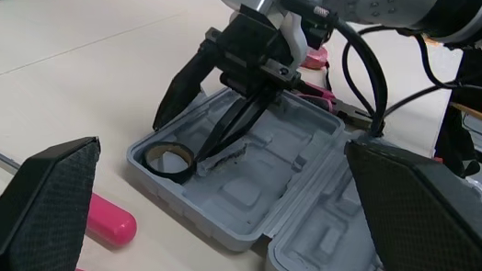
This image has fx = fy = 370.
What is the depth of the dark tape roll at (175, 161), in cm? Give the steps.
Real span: about 4.4 cm
Opposite edges: (143, 150), (195, 169)
Span in the image = sqrt((195 - 143)^2 + (169 - 150)^2) = 55 px
Depth = focal length * real span / span in the image = 370 * 4.4 / 55 = 29.6 cm
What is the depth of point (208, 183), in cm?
28.5
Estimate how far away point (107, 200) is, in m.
0.253
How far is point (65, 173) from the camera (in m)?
0.078
